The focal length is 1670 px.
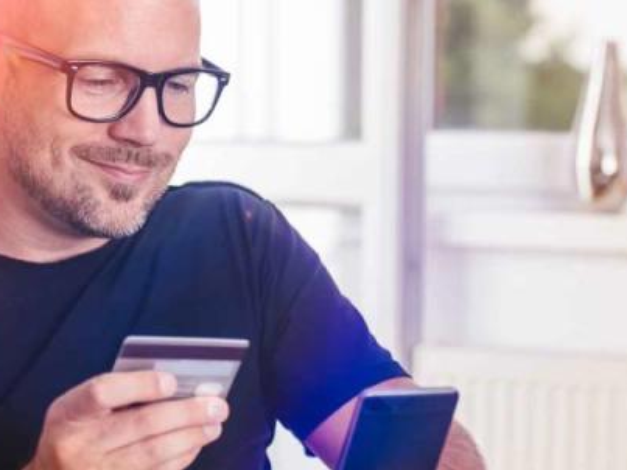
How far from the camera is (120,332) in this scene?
1573 mm

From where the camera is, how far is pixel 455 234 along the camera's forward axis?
283cm

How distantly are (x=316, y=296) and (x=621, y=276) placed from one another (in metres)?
1.11

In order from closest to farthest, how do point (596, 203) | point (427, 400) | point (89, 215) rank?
point (427, 400) < point (89, 215) < point (596, 203)

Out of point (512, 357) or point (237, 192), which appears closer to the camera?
point (237, 192)

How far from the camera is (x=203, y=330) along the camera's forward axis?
1653mm

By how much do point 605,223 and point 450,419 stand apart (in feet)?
4.97

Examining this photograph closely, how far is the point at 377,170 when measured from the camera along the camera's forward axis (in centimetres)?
267

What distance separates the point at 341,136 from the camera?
114 inches

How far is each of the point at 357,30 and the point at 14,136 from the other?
140 centimetres

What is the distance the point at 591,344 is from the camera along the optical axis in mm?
2760

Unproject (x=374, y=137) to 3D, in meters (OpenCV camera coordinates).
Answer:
(0.10, -0.16, 2.66)

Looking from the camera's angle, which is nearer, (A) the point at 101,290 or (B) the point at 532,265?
(A) the point at 101,290

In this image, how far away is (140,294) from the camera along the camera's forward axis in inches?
63.2

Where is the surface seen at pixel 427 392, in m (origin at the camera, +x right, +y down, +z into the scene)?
(0.08, 0.11, 1.18)

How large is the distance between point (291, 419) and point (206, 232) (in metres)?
0.21

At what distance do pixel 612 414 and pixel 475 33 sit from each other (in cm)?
78

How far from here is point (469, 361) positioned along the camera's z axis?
2.73 m

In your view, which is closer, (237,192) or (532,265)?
(237,192)

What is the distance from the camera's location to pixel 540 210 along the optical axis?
2831mm

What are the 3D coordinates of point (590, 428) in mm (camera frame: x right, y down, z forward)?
(441, 309, 2634)

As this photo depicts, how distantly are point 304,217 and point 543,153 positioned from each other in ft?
1.38

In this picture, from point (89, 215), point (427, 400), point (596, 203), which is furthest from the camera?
point (596, 203)
